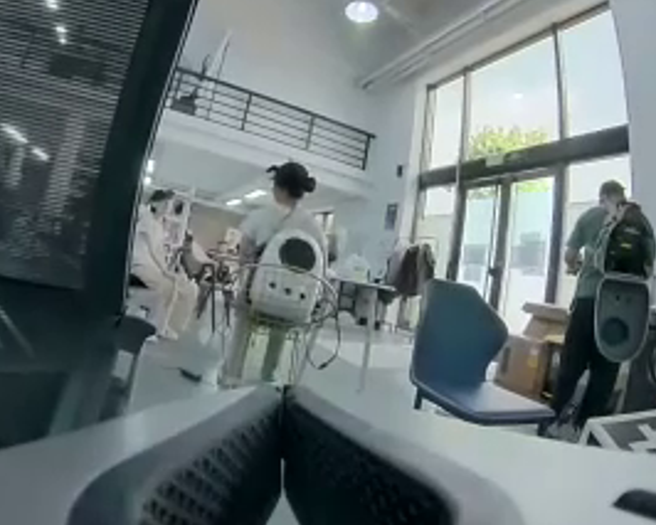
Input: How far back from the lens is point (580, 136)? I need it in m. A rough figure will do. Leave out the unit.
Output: 4.1
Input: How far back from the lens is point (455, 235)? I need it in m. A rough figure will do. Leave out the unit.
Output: 5.8
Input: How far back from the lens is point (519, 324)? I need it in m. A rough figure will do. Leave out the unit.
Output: 4.8
